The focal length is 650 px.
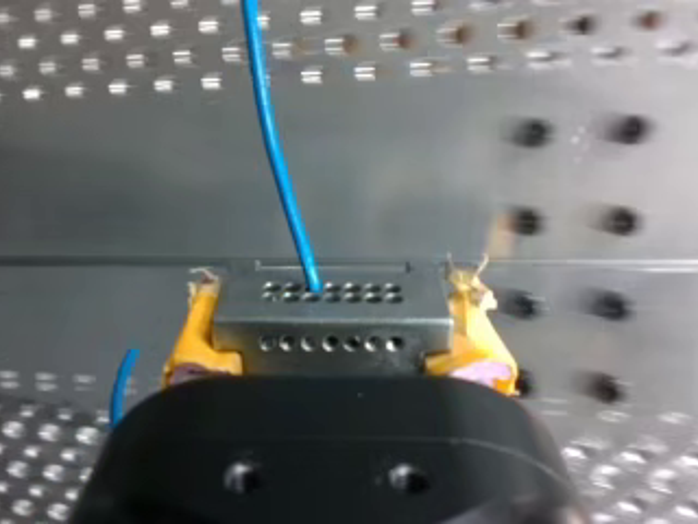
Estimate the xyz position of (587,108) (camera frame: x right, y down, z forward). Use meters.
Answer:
(0.081, -0.052, 0.227)

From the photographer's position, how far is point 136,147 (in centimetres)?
26.8

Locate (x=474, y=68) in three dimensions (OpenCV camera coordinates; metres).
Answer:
(0.044, -0.067, 0.233)

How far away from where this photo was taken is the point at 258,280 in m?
0.131

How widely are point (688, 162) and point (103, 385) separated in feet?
0.813

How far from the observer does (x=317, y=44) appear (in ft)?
0.804

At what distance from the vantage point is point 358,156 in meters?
0.248

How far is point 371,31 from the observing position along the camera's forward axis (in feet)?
0.786

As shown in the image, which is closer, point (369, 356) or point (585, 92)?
point (369, 356)

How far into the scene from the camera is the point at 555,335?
9.45 inches

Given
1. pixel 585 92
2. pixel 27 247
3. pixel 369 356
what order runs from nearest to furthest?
1. pixel 369 356
2. pixel 585 92
3. pixel 27 247

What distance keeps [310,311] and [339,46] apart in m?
0.150

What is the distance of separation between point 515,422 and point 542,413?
0.557 ft

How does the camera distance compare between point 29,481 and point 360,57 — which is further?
point 29,481

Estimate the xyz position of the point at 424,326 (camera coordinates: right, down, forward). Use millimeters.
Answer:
(14, 12, 119)

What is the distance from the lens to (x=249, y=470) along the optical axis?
75 mm

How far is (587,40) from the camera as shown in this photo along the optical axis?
0.735 feet

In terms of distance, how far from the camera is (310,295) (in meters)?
0.126

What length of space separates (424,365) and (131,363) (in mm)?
196

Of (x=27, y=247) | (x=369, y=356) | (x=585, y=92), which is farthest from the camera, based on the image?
(x=27, y=247)

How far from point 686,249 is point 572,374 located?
0.057 meters
